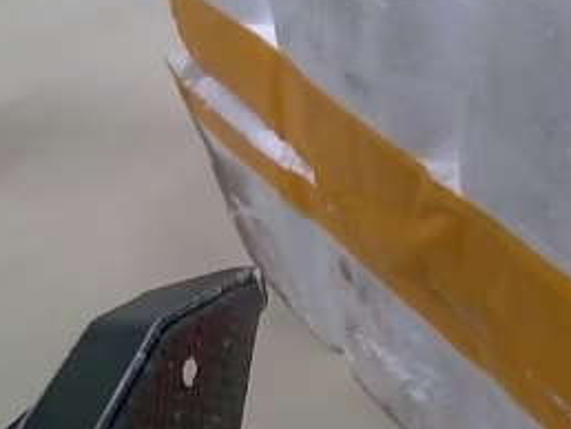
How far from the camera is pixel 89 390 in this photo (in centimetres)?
7.5

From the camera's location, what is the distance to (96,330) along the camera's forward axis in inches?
3.26

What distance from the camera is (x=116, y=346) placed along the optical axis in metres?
0.079

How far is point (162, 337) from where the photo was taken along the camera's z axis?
0.079m

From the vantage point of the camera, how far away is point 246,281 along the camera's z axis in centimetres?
10.1
